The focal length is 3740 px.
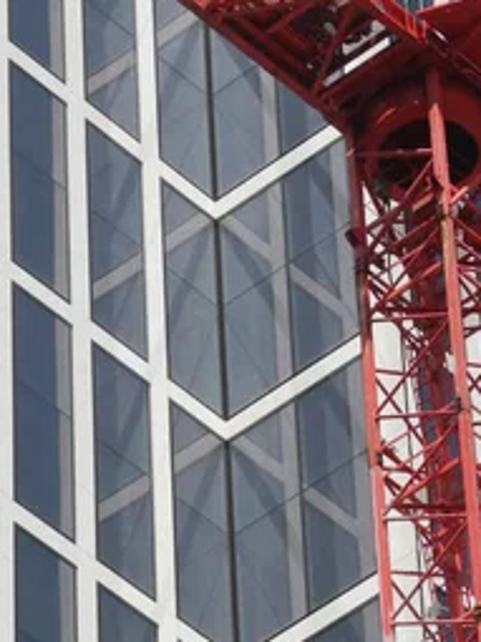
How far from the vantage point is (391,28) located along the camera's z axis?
227 feet

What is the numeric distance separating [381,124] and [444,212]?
2334mm

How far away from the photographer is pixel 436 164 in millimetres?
68693

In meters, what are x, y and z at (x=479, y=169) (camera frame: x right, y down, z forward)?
(4.47, -2.82, 69.79)

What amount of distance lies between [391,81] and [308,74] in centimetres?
156

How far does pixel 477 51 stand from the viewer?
69.8 m

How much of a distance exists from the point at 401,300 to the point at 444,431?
2.70 metres

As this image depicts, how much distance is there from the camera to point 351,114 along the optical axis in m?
70.0

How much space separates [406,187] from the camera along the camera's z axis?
2752 inches

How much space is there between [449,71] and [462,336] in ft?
17.9

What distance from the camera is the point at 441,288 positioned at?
69417 millimetres

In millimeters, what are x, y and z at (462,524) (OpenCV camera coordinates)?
(3954, 3640, 66734)

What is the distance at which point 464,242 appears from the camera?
6889 centimetres

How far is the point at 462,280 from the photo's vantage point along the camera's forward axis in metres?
69.3

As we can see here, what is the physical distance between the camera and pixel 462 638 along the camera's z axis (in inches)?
2572

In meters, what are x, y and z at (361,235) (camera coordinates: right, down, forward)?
(2.23, -1.58, 69.01)
